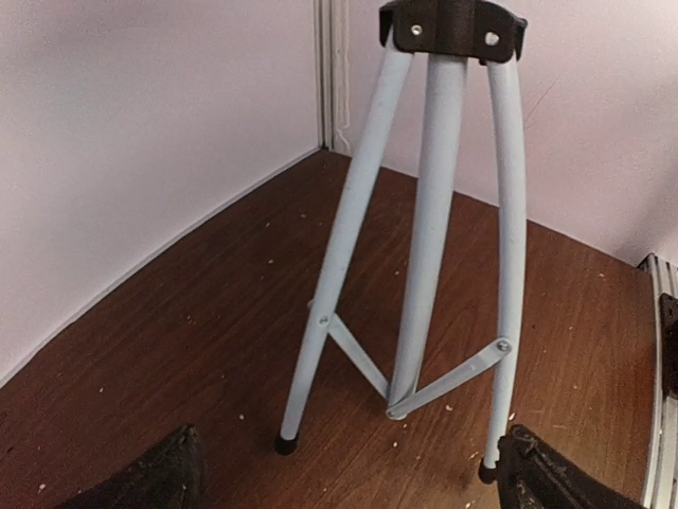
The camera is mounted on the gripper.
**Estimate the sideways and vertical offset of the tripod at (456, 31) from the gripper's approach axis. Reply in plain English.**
In the gripper's own frame, pointing the fingers straight at the tripod at (456, 31) calls for a shift of 4.3cm right and 12.5cm up.

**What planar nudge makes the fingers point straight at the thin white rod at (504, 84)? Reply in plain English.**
Move 6.6cm right and 10.4cm up to align with the thin white rod at (504, 84).

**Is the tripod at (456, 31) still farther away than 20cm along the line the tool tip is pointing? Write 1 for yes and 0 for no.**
0

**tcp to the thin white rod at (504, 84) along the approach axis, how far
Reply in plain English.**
That'd be 9.0cm.

